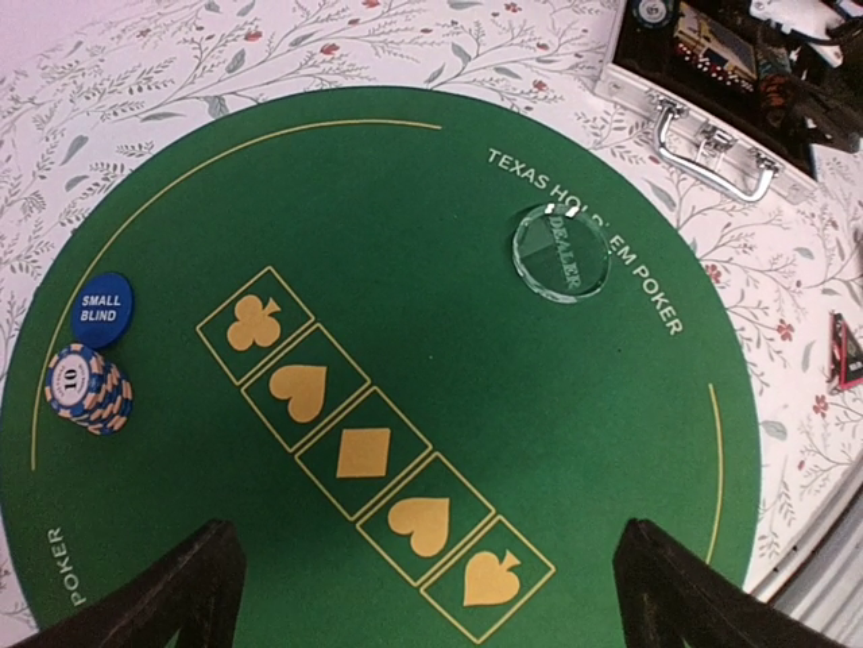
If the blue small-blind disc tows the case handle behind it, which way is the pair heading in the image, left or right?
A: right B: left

B

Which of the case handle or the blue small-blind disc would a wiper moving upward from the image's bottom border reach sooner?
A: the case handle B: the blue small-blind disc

B

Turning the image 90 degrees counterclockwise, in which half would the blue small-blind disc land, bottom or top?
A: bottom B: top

A

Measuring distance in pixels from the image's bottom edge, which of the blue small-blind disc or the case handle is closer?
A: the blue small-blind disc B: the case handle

A

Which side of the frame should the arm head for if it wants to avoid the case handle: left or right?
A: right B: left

B

